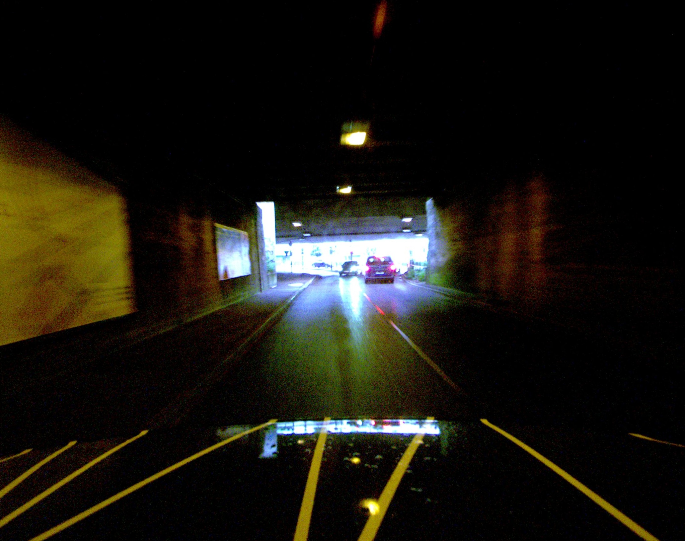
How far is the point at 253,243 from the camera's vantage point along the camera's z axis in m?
13.9

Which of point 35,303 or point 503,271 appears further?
point 503,271

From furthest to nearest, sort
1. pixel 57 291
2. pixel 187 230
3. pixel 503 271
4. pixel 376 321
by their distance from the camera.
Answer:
pixel 503 271 → pixel 376 321 → pixel 187 230 → pixel 57 291

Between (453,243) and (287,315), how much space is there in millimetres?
7740

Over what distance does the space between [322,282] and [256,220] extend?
28.0 ft

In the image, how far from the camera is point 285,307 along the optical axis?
404 inches

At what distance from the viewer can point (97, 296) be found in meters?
4.40

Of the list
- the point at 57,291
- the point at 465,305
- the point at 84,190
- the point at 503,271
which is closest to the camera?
the point at 57,291

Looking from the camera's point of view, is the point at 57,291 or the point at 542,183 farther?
the point at 542,183

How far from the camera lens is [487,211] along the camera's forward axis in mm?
10227

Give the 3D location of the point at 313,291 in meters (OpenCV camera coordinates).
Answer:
(-1.62, 1.14, 16.85)

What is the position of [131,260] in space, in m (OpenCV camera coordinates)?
(-3.81, -0.17, 5.30)

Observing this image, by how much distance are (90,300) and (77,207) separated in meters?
1.33

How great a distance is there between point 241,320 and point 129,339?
308 cm

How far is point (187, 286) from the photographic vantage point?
7299mm

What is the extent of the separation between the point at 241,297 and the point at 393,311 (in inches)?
223

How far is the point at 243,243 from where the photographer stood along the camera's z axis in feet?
39.8

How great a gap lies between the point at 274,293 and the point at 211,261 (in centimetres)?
619

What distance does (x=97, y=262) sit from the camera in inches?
174

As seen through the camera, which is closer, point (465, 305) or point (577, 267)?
point (577, 267)

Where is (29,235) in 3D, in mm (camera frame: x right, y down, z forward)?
(-3699, -405, 3412)

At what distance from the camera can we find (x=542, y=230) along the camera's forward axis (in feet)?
24.9

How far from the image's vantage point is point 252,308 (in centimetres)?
1024
